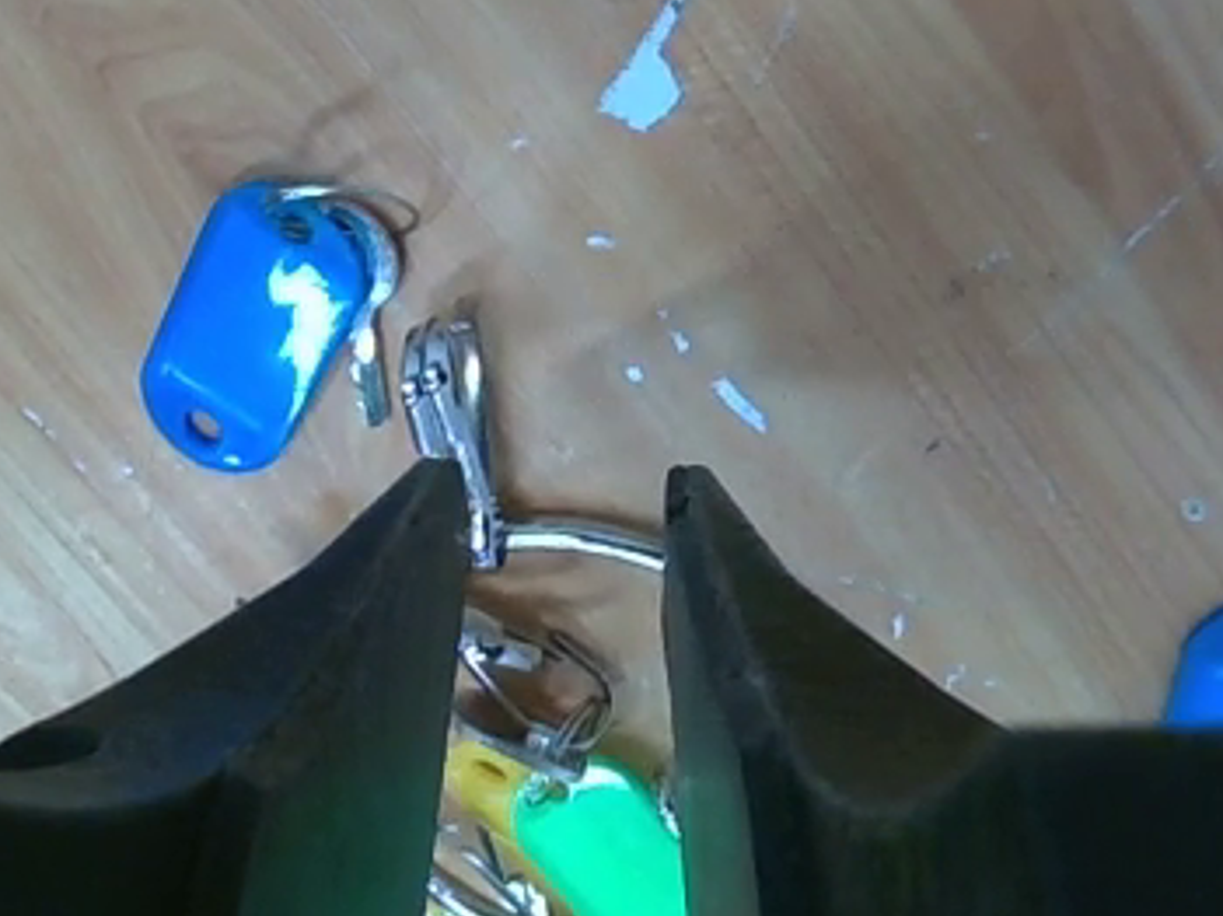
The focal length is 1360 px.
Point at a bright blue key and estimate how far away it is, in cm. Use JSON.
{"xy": [274, 277], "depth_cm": 16.8}
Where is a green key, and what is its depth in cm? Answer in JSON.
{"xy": [595, 833], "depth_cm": 19.6}
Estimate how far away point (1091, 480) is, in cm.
15.9
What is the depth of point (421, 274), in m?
0.17
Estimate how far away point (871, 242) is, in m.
0.15
